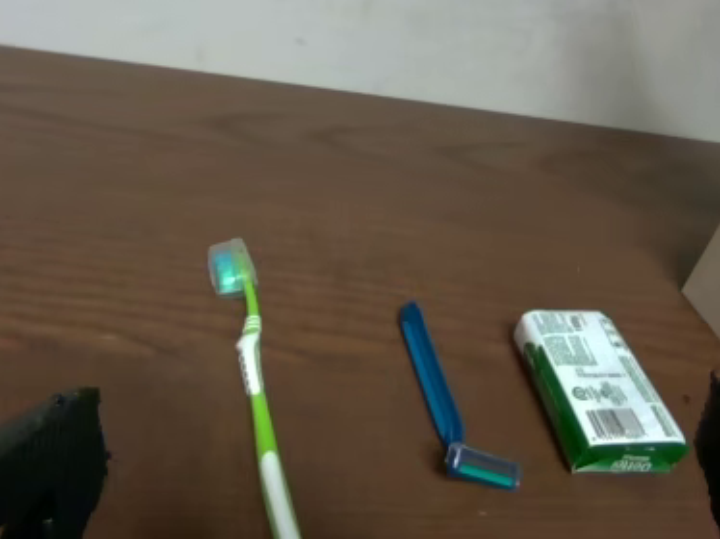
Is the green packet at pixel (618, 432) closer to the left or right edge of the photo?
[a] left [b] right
[b]
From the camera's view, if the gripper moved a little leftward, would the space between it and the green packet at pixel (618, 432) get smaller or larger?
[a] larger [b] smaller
[a]
